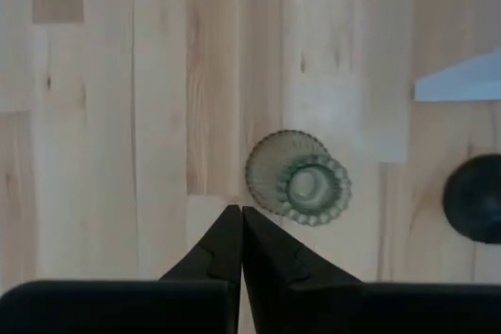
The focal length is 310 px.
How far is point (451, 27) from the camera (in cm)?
22.5
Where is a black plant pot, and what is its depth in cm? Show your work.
Pixel: (480, 184)
Edges: (479, 157), (479, 241)
Span in pixels = 241 - 157 = 84 px
Actual span: about 6.2 cm
Distance = focal length * actual span / span in pixels = 310 * 6.2 / 84 = 22.9 cm
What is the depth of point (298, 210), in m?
0.246
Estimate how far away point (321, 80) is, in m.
0.238
